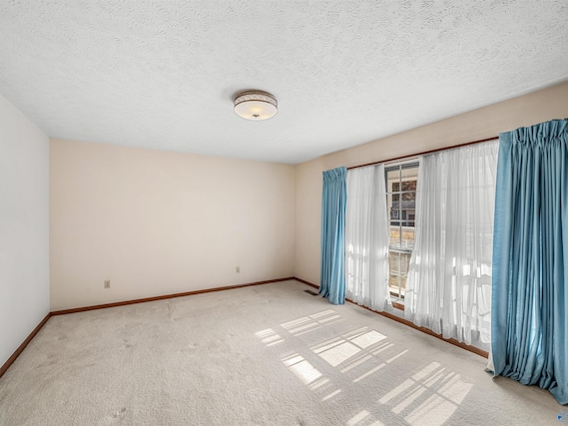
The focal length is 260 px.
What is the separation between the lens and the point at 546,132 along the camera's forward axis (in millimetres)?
2143

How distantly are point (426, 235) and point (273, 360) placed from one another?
219 cm

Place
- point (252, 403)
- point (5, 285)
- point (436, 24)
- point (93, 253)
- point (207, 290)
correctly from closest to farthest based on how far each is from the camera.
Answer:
point (436, 24) < point (252, 403) < point (5, 285) < point (93, 253) < point (207, 290)

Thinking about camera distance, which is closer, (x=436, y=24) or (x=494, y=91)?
(x=436, y=24)

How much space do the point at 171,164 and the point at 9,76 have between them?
2363 millimetres

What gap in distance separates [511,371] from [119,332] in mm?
4015

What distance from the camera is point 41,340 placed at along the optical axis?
9.18 feet

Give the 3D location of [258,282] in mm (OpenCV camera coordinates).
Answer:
(-527, 1397, 5146)

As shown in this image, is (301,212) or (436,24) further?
(301,212)

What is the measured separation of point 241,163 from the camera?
4951 millimetres

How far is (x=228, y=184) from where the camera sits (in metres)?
4.82

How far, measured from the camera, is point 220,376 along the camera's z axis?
2252 millimetres

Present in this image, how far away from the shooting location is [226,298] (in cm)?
428

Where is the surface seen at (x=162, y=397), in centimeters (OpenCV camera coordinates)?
(-95, 143, 198)

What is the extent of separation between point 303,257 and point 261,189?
1660mm

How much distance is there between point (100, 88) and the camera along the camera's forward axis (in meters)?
2.13

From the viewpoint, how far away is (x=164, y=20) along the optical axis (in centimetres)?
139

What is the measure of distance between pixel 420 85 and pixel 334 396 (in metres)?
2.59

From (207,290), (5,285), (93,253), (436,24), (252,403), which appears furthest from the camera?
(207,290)

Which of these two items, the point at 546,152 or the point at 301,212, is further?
the point at 301,212

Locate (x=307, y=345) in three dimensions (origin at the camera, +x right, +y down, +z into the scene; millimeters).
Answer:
(257, 1450, 2823)

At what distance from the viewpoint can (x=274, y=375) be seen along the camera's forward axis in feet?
7.49

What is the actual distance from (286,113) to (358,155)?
5.75 feet
